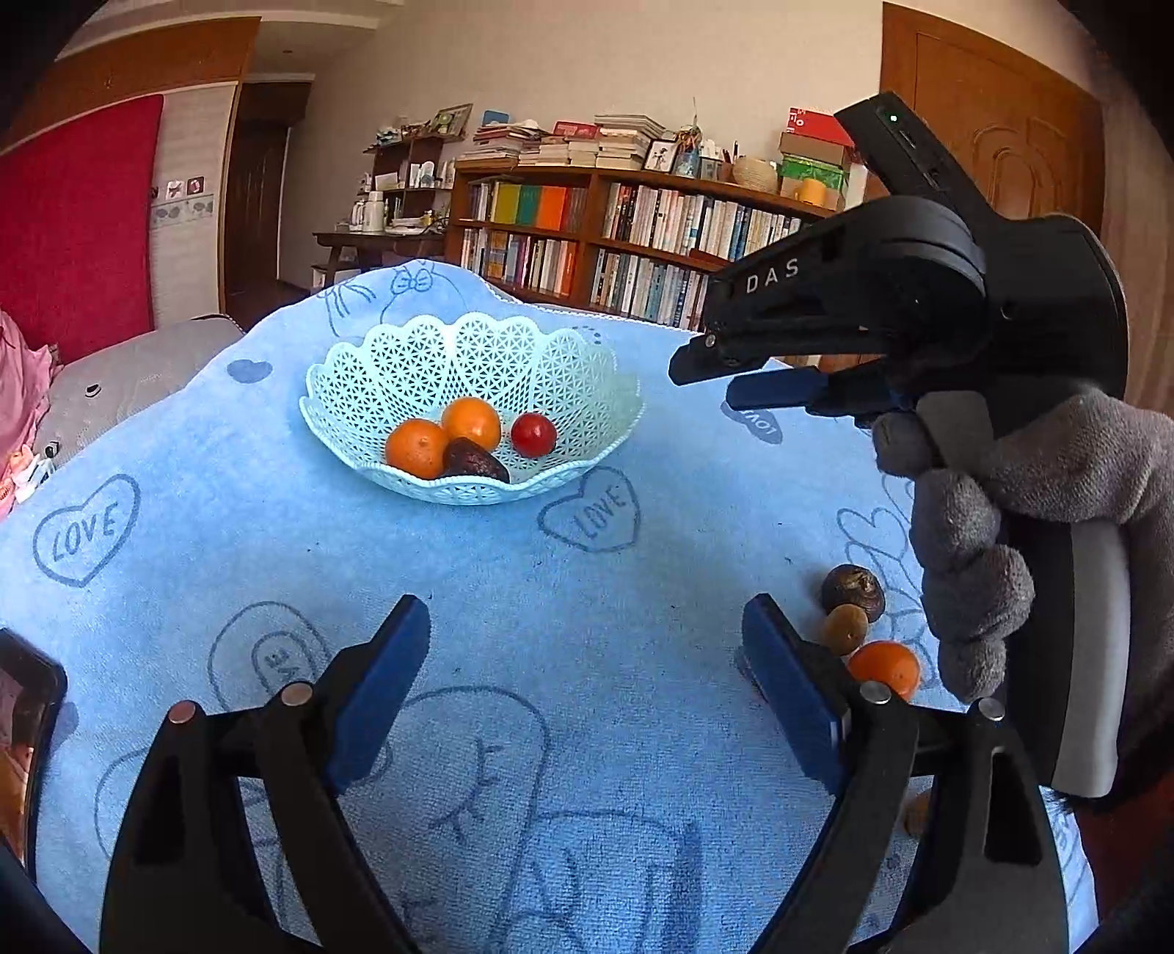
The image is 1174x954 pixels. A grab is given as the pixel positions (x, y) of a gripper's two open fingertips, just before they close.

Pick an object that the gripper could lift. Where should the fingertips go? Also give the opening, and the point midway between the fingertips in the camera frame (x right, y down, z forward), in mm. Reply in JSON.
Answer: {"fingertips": [[486, 442], [577, 451]], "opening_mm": 61, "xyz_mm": [-33, -23, 300]}

